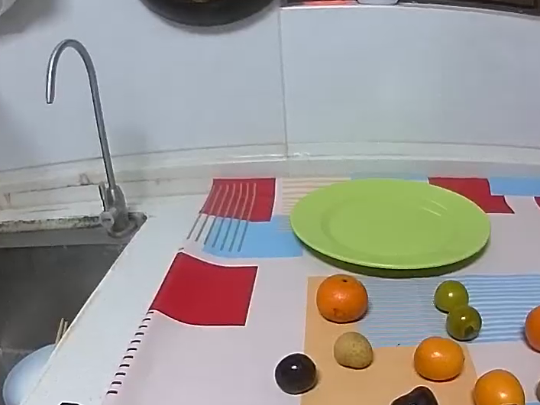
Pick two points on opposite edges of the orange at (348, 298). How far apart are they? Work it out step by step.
Actual size: about 4.1 cm
Endpoints: (316, 298), (367, 298)
Size in pixels = 367 - 316 = 51 px
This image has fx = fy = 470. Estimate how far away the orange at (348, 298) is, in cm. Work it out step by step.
Depth = focal length * actual size / size in pixels = 470 * 4.1 / 51 = 37.8 cm
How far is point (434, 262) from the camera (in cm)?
41.7
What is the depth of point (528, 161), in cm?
58.4
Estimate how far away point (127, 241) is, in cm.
56.3
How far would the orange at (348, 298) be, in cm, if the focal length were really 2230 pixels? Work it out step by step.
Depth = focal length * actual size / size in pixels = 2230 * 4.1 / 51 = 179.3 cm
